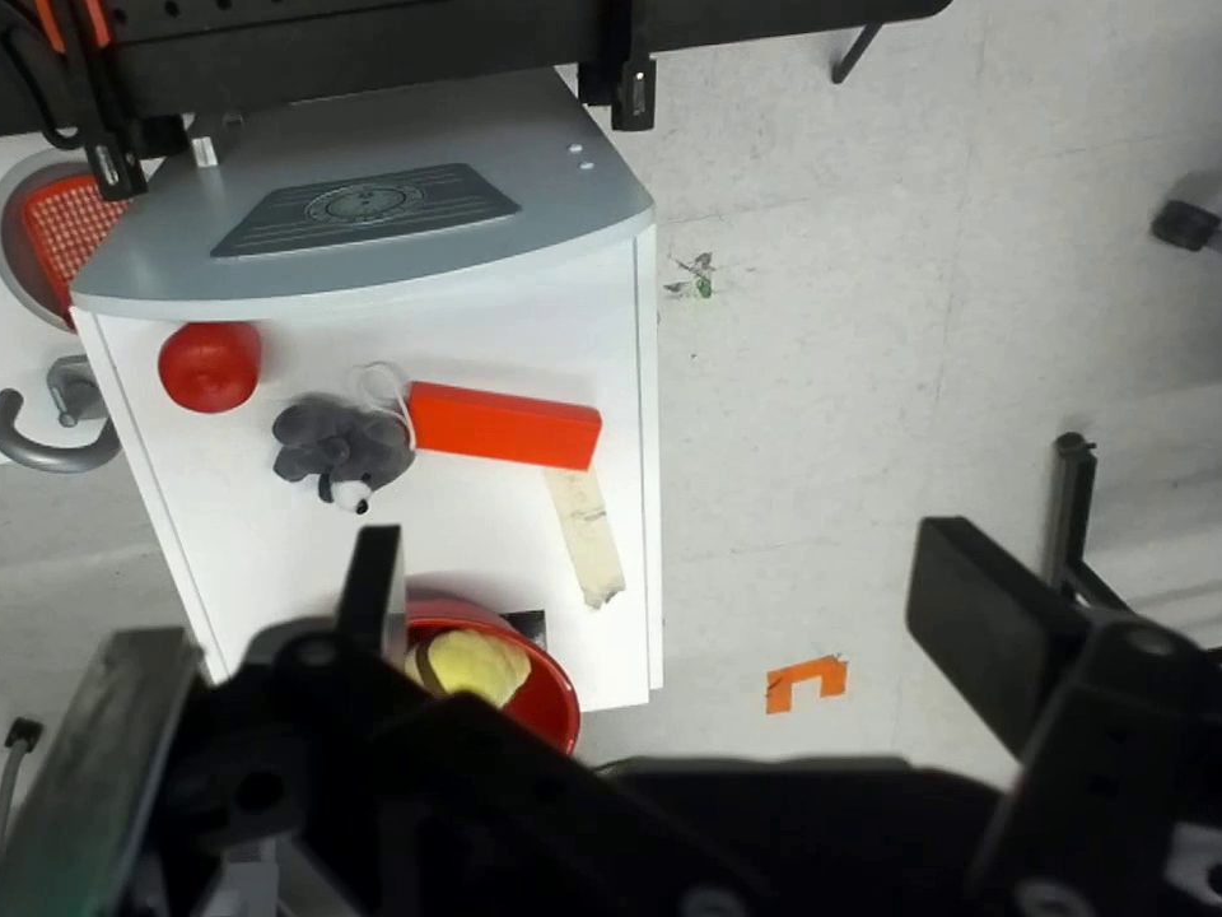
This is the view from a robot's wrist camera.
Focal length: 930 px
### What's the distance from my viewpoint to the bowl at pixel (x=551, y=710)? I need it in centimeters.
49 cm

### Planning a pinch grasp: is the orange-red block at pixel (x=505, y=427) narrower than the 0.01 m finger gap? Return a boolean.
false

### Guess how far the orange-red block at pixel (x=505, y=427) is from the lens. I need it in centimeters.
43 cm

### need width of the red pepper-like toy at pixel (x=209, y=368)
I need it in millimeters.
40 mm

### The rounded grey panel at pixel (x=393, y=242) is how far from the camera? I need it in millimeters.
395 mm

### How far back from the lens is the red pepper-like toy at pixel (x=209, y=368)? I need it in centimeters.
38 cm

